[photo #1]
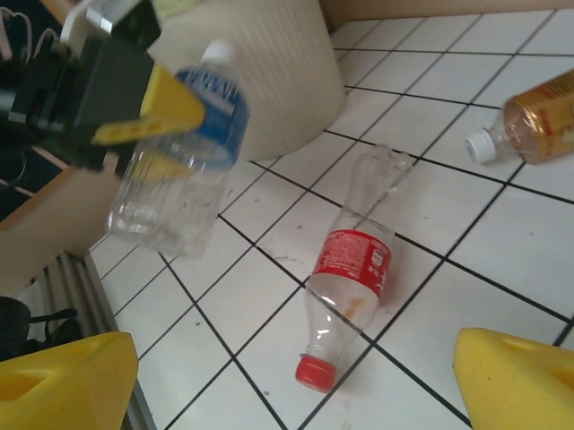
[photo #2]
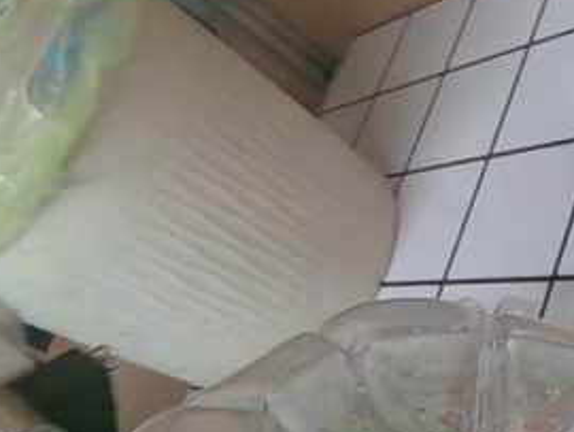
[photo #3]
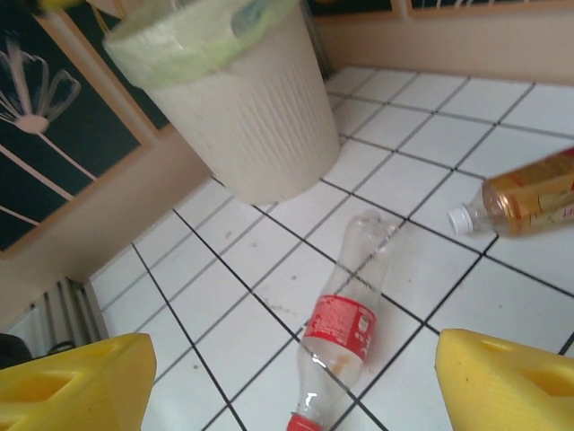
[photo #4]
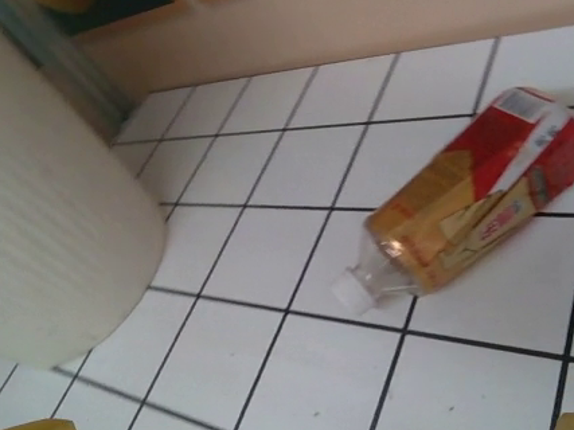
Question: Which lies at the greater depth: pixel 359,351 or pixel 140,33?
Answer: pixel 140,33

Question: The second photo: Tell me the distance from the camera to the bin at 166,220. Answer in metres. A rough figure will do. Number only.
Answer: 0.53

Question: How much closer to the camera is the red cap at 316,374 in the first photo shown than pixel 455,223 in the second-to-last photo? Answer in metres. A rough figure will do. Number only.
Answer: 0.11

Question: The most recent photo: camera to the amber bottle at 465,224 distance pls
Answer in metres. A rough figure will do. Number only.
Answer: 0.32

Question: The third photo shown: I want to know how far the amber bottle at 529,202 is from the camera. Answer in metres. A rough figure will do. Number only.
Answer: 0.33

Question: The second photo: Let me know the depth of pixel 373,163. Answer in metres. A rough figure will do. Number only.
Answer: 0.73

